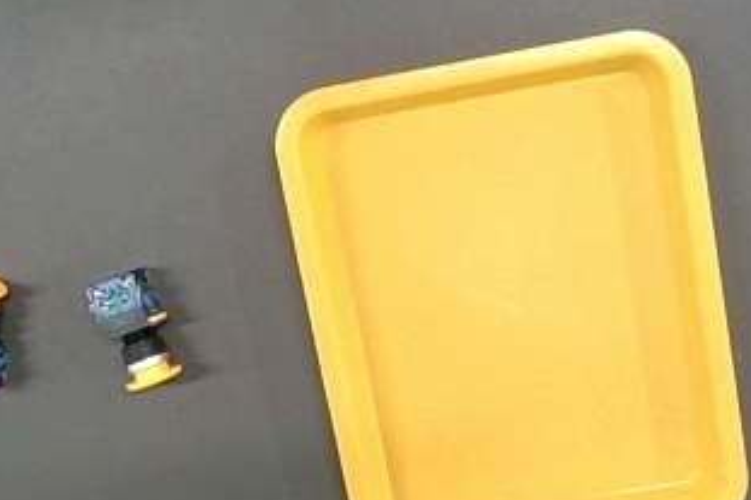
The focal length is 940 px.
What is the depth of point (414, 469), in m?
0.66
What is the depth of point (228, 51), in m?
0.62
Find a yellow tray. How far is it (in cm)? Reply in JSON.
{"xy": [513, 298], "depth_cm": 63.1}
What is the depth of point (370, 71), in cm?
61.6
